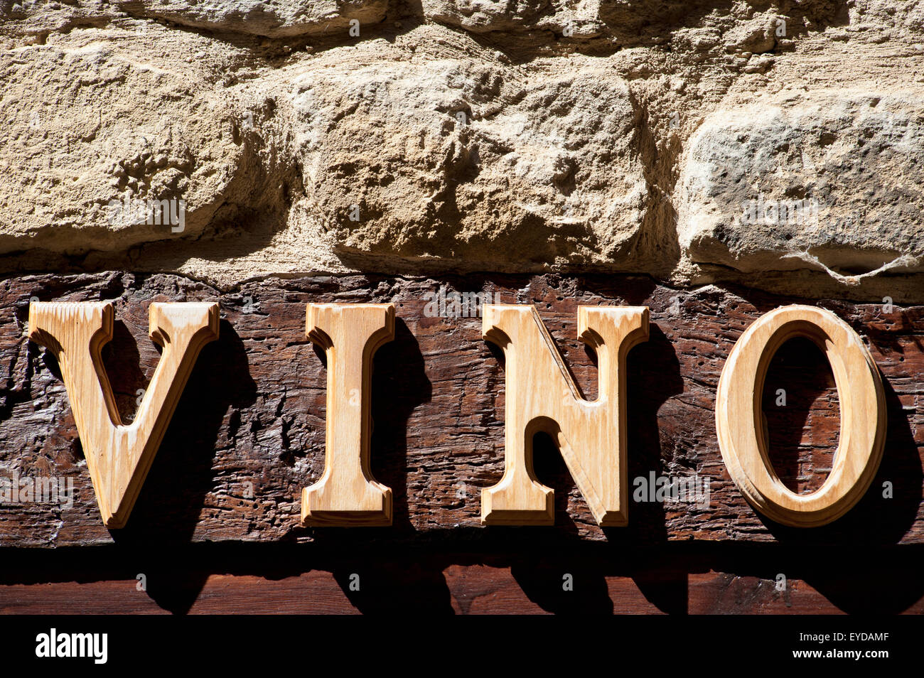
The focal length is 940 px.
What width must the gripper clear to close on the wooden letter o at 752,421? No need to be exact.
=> Around 11 cm, I'd say.
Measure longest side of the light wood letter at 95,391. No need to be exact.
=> 15 cm, roughly.
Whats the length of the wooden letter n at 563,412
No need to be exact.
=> 15 cm, roughly.
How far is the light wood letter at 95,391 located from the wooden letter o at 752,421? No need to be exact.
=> I'd say 45 cm.
